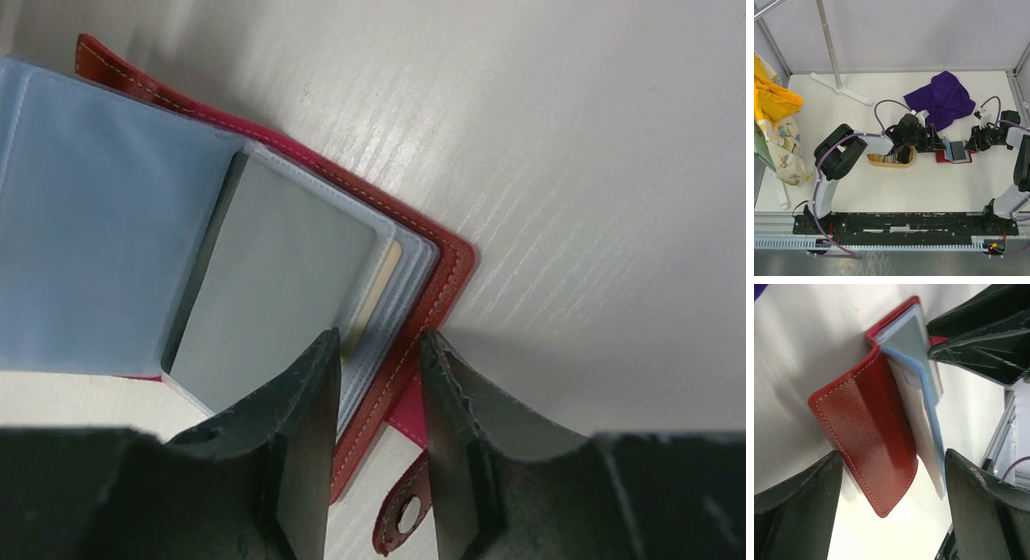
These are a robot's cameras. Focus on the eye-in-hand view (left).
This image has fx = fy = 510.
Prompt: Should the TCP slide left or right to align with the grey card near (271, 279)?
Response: left

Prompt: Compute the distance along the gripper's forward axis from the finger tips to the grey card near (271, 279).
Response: 0.8 inches

